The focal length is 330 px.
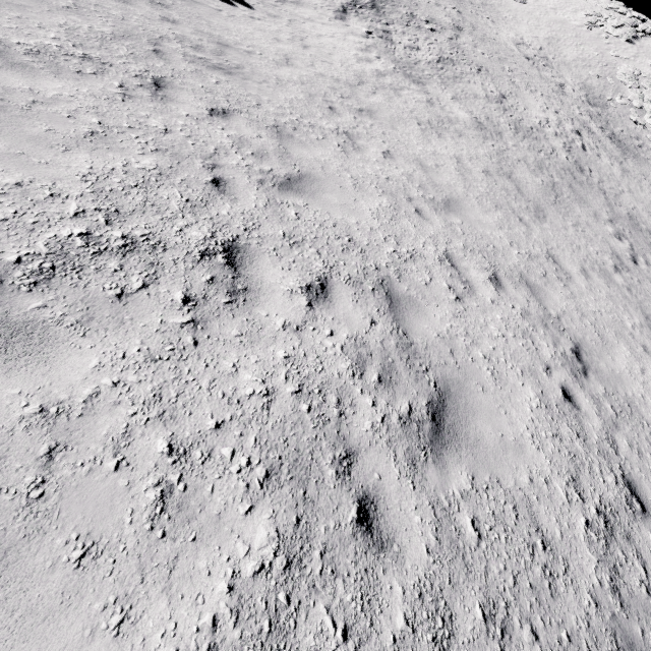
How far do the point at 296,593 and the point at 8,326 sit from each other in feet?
8.47

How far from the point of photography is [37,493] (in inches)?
69.7

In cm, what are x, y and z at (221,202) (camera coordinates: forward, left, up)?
(409, 131, 154)

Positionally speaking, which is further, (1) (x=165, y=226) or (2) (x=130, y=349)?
(1) (x=165, y=226)

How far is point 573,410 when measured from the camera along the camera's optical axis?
4.73 metres

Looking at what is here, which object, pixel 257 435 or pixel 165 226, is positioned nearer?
pixel 257 435

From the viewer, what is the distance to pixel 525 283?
680 cm

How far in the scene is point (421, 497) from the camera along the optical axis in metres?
2.81

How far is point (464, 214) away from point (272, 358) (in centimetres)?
674

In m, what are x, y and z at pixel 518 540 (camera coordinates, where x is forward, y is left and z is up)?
(3.01, -1.78, -1.99)

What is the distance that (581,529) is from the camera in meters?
3.46

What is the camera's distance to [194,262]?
10.8ft

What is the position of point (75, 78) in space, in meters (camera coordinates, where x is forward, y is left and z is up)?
(4.46, 3.42, 3.38)

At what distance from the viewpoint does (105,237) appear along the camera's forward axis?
301 centimetres

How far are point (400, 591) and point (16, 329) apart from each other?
3213mm

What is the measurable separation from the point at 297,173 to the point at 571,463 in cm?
577

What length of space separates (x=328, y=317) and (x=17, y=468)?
2678mm

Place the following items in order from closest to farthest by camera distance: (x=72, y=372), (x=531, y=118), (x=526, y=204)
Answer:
(x=72, y=372), (x=526, y=204), (x=531, y=118)

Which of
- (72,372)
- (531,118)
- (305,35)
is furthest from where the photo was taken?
(531,118)

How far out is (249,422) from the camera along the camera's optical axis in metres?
2.53

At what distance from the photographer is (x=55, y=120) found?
146 inches

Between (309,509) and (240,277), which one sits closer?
(309,509)

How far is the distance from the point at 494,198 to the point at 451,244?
403 cm
